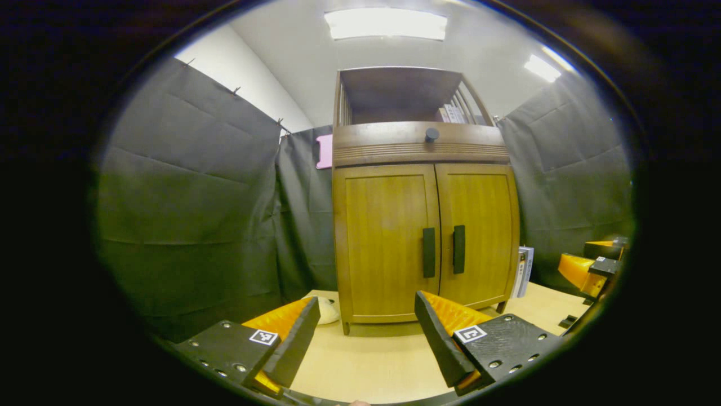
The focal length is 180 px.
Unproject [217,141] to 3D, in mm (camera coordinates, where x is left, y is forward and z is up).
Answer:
(1025, 910, 538)

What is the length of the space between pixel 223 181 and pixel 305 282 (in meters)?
1.130

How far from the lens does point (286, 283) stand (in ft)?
4.543

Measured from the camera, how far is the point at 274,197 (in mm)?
1490

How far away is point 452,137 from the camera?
43.0 centimetres

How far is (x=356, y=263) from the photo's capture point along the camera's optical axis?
44.9 centimetres

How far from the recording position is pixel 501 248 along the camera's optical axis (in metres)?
0.378

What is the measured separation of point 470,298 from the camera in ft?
1.228

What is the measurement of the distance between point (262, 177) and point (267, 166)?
0.159 m

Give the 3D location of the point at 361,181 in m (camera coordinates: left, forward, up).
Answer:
(-0.004, 0.473, 0.078)

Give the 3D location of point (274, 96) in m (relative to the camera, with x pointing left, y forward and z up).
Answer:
(1.173, 1.824, 1.717)

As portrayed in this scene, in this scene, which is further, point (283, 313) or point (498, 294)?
point (498, 294)

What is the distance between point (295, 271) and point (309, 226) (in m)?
0.473

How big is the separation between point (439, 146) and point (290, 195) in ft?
4.391

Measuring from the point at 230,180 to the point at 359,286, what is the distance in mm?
1197

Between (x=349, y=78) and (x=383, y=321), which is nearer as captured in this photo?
(x=383, y=321)

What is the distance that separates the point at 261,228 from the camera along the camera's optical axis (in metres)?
1.277

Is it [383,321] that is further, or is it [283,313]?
[383,321]

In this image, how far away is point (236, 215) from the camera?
3.504 feet

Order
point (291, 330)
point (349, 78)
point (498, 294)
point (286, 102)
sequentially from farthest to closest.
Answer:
point (286, 102)
point (349, 78)
point (498, 294)
point (291, 330)

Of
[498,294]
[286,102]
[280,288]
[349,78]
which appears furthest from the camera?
[286,102]

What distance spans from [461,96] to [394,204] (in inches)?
32.18

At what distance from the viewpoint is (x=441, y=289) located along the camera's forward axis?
0.402 meters
